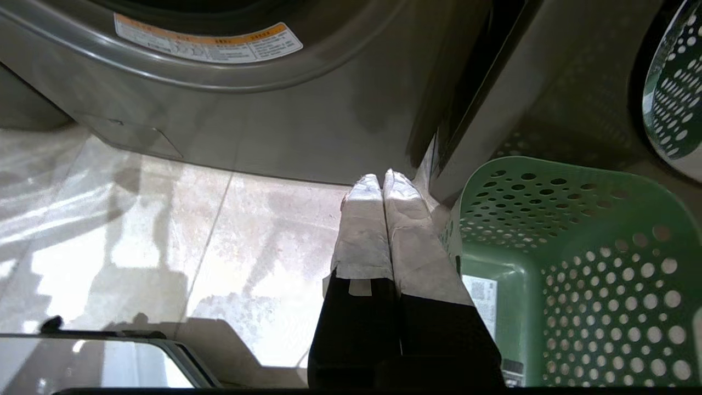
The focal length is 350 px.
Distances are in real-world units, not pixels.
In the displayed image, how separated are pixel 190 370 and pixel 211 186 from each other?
1.342 feet

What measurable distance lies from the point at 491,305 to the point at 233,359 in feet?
1.57

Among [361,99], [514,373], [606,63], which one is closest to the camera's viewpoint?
[606,63]

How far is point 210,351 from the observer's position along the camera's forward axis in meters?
0.62

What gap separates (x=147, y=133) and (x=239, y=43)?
1.018 feet

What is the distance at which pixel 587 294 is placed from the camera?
0.54m

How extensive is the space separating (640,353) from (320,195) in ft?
1.82

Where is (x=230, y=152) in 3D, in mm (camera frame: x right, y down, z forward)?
(-226, -84, 649)

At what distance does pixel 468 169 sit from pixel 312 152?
0.860 ft

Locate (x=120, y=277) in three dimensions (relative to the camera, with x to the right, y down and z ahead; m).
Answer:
(-0.439, 0.148, 0.661)

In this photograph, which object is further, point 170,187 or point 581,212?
point 170,187

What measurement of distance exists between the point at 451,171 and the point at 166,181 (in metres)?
0.57

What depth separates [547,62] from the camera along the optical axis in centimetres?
35.1

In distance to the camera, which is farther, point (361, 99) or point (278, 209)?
point (278, 209)

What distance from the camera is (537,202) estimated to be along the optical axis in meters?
0.52

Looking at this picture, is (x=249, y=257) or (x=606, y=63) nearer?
(x=606, y=63)

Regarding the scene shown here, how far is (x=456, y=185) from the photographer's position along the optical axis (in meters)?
0.64

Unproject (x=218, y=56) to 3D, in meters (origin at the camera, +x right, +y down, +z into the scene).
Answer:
(-0.176, -0.185, 0.458)

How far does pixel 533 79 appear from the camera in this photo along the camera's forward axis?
0.38m

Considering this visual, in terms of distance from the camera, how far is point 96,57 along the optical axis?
455 mm

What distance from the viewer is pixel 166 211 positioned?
0.71 meters

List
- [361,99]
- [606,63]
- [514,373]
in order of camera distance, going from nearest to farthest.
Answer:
[606,63] < [361,99] < [514,373]

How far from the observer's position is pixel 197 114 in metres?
0.55
